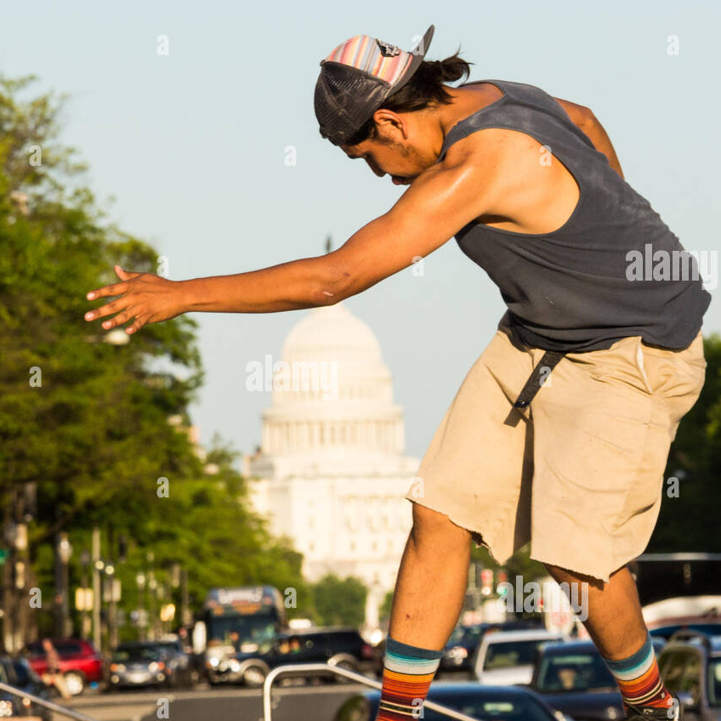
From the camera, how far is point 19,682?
31403 millimetres

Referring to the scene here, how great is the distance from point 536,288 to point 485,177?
388 millimetres

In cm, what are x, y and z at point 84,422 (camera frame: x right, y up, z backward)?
(-627, -142, -5094)

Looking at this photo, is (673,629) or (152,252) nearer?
(673,629)

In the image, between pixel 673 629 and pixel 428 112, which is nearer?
pixel 428 112

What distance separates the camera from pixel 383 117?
585 cm

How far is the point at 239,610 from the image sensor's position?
75.3 m

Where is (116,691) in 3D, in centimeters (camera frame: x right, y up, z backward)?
(-650, -881, -5947)

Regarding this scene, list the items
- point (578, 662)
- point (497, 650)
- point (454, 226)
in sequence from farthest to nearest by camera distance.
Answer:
point (497, 650)
point (578, 662)
point (454, 226)

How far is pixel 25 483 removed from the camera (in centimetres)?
5142

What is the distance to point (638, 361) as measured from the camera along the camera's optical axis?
589cm

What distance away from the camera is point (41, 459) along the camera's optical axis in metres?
48.2

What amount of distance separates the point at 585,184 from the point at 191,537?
67.9 m

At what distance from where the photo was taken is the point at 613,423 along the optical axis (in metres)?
5.87

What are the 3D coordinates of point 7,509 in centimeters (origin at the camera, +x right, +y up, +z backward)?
(-872, -368, -5518)

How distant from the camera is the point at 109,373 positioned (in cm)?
5329

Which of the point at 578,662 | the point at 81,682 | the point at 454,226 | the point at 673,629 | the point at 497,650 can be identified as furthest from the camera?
the point at 81,682

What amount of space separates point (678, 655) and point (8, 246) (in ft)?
70.3

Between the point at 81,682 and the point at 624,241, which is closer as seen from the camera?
the point at 624,241

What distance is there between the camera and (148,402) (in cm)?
6181

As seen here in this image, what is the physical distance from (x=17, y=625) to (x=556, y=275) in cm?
5211

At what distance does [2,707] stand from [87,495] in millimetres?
26061

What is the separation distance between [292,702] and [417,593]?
128ft
